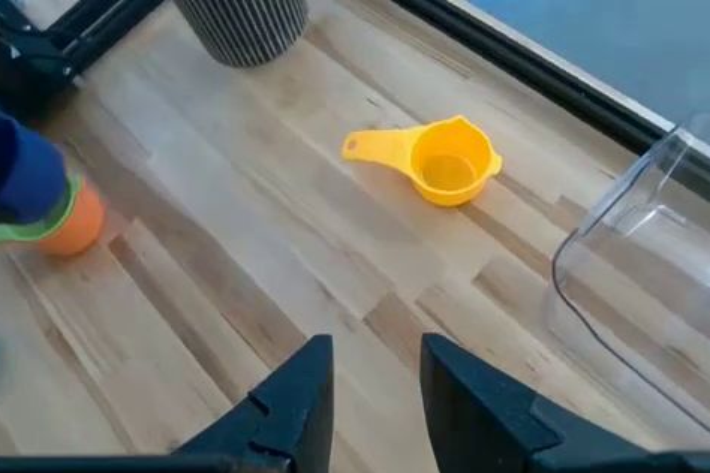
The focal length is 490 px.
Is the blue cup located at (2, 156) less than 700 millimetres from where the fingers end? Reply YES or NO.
YES
